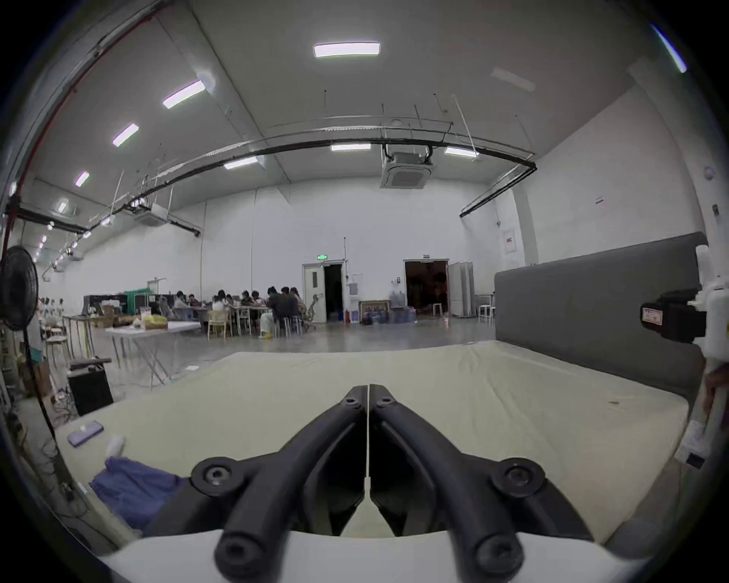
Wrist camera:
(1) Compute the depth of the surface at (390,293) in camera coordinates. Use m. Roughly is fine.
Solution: About 7.30 meters.
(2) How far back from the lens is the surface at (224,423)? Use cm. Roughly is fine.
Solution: About 50 centimeters.
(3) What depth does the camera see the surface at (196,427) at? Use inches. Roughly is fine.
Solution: About 17 inches.
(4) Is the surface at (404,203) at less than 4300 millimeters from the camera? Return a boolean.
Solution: False
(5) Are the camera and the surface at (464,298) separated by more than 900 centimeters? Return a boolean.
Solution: False
